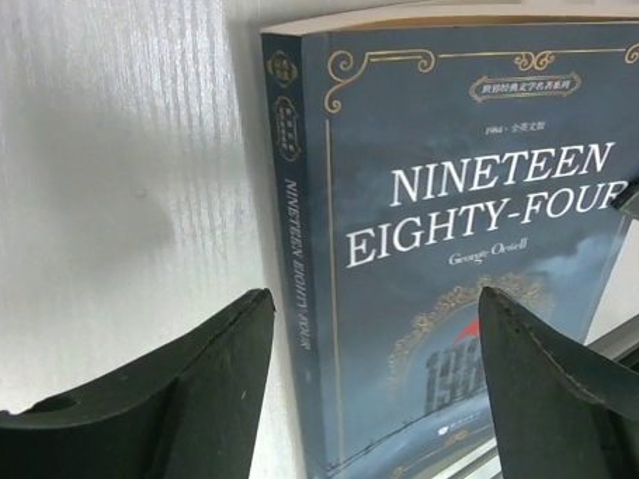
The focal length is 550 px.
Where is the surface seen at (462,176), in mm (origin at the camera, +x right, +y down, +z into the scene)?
(47, -21, 177)

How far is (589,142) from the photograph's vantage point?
187 millimetres

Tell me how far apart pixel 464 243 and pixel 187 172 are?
0.099m

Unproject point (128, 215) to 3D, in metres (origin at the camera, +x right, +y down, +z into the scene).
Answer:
(-0.051, -0.007, 0.154)

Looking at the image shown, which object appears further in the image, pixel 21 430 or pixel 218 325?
pixel 218 325

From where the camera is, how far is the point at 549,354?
0.091 meters

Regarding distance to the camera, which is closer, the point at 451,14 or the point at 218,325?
the point at 218,325

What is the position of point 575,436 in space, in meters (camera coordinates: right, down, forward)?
(0.035, 0.027, 0.073)

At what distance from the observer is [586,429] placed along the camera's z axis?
6.8 cm

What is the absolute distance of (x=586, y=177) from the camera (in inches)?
7.80

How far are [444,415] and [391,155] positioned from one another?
0.467ft

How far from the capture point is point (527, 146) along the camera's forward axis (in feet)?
0.588

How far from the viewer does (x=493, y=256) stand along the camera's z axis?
0.676 ft

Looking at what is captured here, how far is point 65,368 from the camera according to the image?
16.0 centimetres

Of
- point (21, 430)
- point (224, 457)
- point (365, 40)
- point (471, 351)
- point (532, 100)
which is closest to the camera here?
point (21, 430)

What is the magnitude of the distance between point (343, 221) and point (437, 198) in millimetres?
34

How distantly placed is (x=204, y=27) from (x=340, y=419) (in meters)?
0.148

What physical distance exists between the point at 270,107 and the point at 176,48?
0.096 ft

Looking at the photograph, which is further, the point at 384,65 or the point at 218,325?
the point at 384,65

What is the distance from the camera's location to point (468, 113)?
0.538 ft

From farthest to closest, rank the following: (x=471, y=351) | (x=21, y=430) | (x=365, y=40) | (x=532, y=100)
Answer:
(x=471, y=351)
(x=532, y=100)
(x=365, y=40)
(x=21, y=430)

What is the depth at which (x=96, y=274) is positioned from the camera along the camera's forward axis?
155mm
